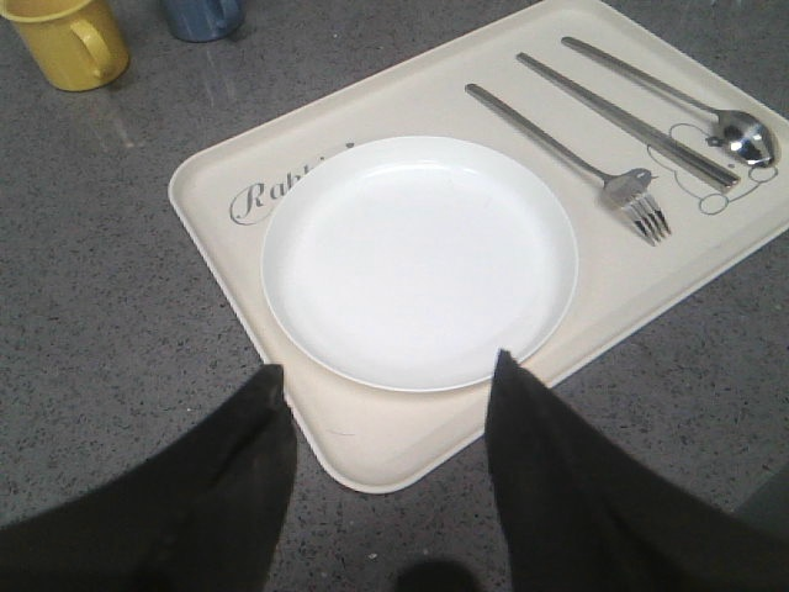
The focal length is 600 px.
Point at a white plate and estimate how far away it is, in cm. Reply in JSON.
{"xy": [421, 255], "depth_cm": 37.0}
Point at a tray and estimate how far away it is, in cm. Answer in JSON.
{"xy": [376, 438], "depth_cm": 30.7}
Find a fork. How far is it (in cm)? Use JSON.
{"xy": [625, 191], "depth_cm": 38.1}
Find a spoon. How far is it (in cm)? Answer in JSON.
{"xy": [741, 135], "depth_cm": 41.1}
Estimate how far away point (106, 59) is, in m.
0.46
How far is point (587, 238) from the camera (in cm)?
37.3
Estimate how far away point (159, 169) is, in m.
0.43
